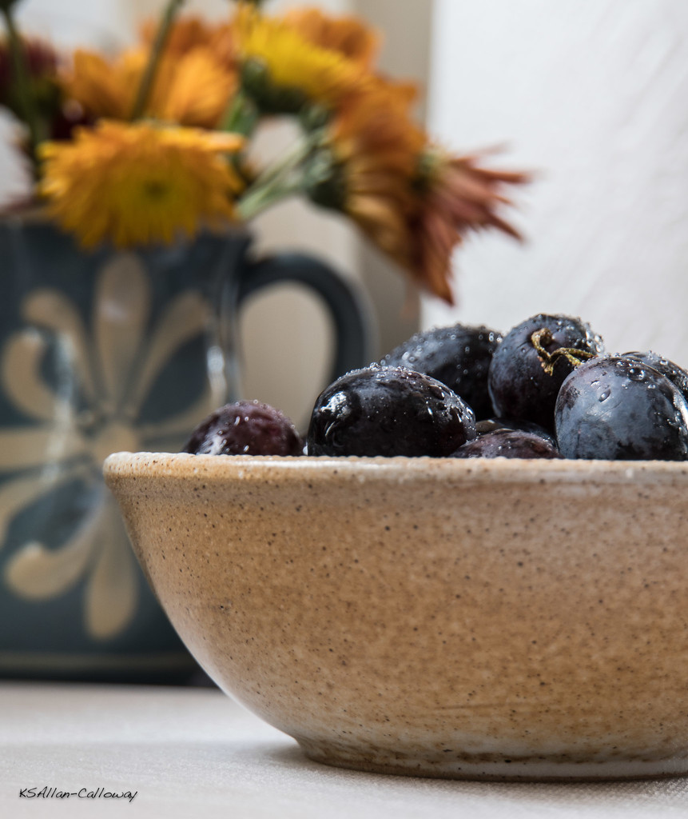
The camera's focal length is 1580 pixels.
- Is the yellow flower located at (138,182) out past 40 cm from the camera? Write 1 for yes and 0 for no.
- 1
- how far away is the grape stem located at (556,353) from the camera in this shot
Answer in cm.
- 37.5 cm
- Between the pitcher handle and the dark purple grape located at (387,415), what's closest to the camera?
- The dark purple grape
- Estimate how far from the lens the green stem located at (276,181) is. Answer in cm.
- 56.7 cm
- Compute the depth of the point at (373,648) in camera coordinates. Answer in cm.
- 34.5 cm
- How far does the camera sit from the point at (75,634) in cm?
- 51.3 cm
